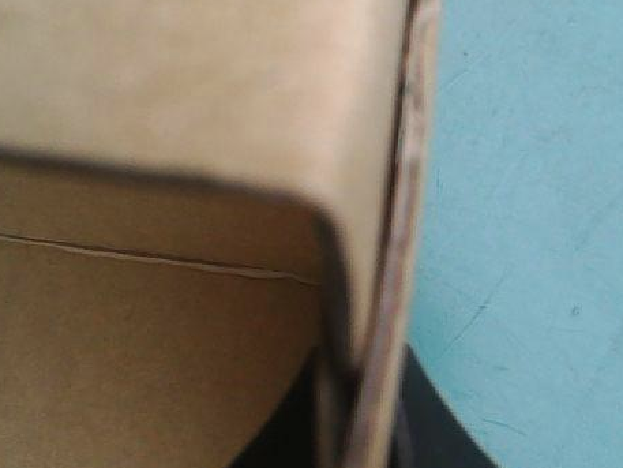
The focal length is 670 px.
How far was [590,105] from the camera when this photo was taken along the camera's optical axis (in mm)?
271

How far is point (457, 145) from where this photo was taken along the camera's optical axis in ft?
0.90

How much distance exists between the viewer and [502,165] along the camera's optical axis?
0.891 ft

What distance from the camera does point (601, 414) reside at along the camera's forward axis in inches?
10.34

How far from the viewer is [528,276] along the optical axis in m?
0.27

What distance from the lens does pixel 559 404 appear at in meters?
0.26

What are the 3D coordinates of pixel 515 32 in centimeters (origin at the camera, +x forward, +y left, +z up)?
(27.5, -8.5, 8.4)

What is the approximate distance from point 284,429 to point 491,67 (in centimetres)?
22.2

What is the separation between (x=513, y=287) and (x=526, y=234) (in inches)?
0.88

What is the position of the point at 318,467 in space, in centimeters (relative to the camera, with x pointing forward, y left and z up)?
(8.1, -0.1, -2.8)

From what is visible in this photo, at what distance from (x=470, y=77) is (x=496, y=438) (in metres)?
0.15

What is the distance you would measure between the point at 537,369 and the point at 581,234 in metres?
0.06

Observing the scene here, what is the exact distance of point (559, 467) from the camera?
262 mm

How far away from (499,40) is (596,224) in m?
0.09

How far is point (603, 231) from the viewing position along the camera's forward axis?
267 millimetres

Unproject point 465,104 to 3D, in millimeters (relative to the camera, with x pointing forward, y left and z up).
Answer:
(274, -64, 54)

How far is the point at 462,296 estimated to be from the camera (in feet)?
0.88

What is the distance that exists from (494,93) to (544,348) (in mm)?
106
